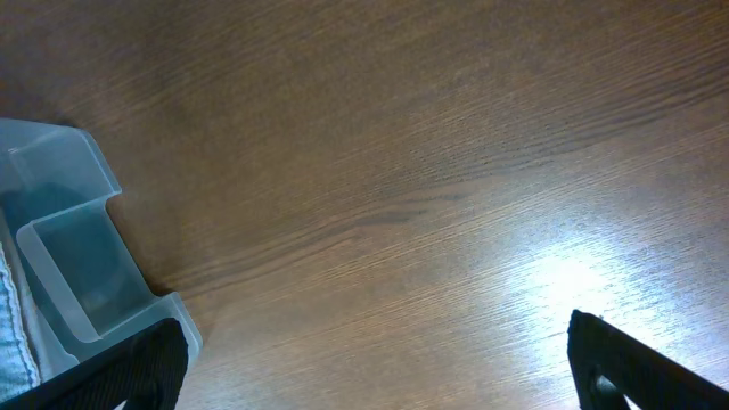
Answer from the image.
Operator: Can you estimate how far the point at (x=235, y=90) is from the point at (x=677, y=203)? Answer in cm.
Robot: The estimated distance from the point at (x=235, y=90) to the point at (x=677, y=203) is 37.9 cm.
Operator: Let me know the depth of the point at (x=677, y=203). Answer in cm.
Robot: The estimated depth of the point at (x=677, y=203) from the camera is 30.3 cm.
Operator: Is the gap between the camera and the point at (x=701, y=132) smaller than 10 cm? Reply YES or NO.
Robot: NO.
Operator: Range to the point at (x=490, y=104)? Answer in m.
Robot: Seen from the camera, the point at (x=490, y=104) lies at a depth of 0.298 m.
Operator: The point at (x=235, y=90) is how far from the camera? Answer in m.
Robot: The range from the camera to the point at (x=235, y=90) is 0.308 m.
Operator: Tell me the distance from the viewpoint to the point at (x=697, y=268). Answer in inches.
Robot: The z-distance from the camera to the point at (x=697, y=268) is 12.3 in.
